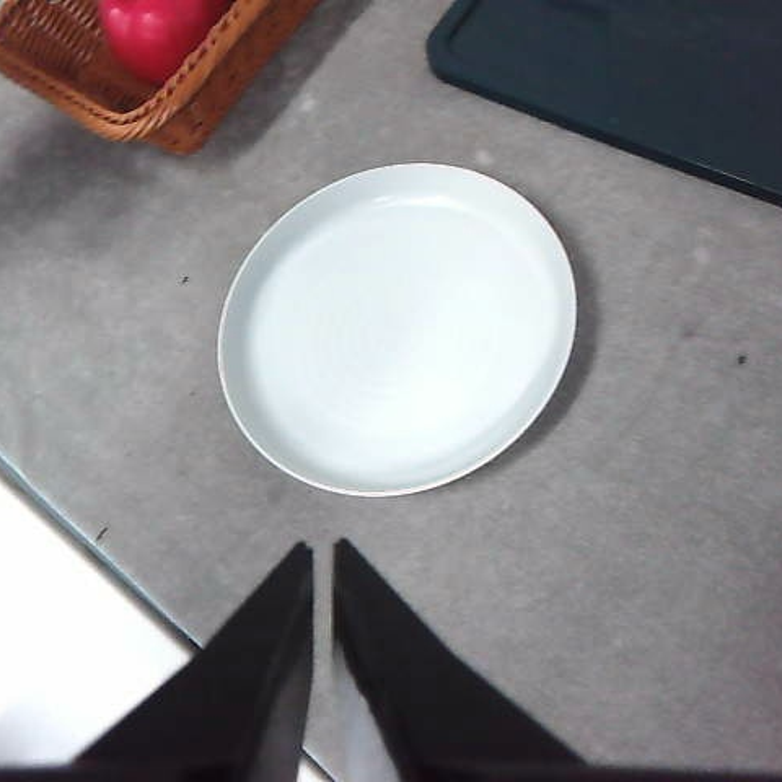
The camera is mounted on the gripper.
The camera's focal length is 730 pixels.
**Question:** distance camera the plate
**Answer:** 0.388 m

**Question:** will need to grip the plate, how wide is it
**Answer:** 0.185 m

